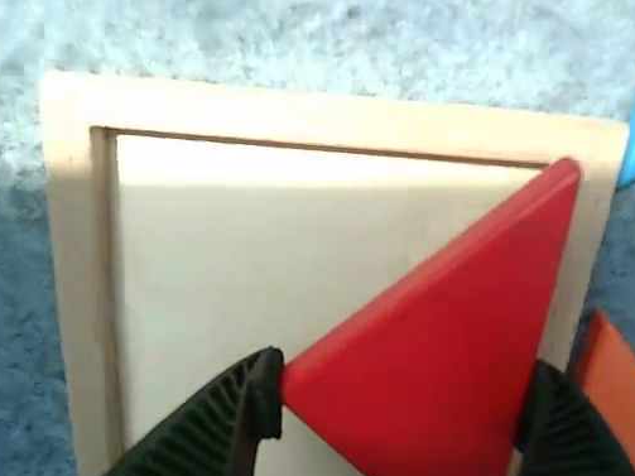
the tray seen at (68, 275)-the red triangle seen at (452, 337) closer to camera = The red triangle
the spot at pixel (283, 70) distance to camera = 13 cm
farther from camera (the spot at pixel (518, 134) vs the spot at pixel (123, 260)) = The spot at pixel (123, 260)
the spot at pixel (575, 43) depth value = 12 cm
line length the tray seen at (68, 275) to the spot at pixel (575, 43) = 12 cm
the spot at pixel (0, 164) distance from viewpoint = 14 cm
